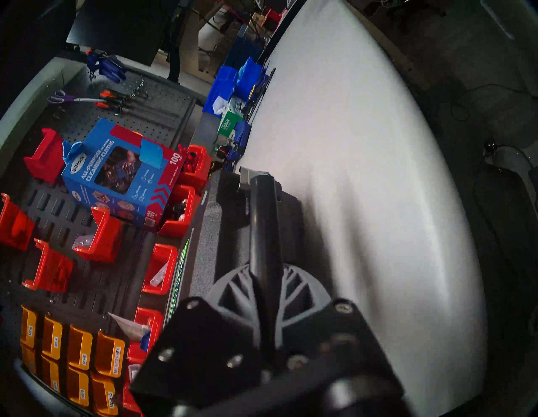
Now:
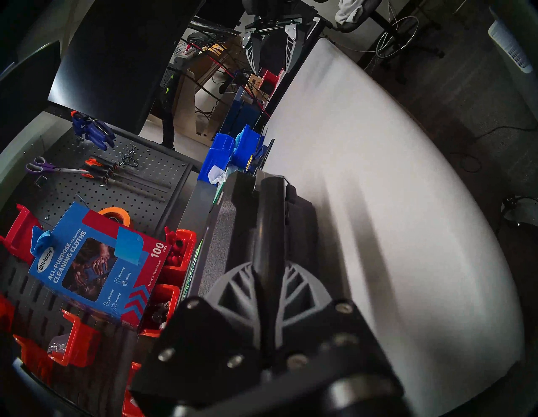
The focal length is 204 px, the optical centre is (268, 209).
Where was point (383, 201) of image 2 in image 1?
[346, 85]
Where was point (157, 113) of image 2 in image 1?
[166, 47]
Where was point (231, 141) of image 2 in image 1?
[234, 73]
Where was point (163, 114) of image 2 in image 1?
[170, 48]
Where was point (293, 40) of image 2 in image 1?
out of view
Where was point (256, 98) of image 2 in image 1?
[259, 34]
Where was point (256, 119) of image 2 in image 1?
[258, 54]
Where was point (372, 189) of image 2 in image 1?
[341, 80]
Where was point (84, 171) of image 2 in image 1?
[101, 100]
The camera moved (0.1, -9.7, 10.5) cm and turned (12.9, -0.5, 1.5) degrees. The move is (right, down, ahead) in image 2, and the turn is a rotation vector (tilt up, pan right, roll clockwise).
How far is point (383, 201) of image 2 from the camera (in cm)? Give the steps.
In image 1: (346, 85)
Lens distortion: too large to triangulate
Depth by eye ≈ 16.6 cm
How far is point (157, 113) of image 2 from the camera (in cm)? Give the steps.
In image 1: (166, 47)
Lens distortion: too large to triangulate
Depth by eye ≈ 70.3 cm
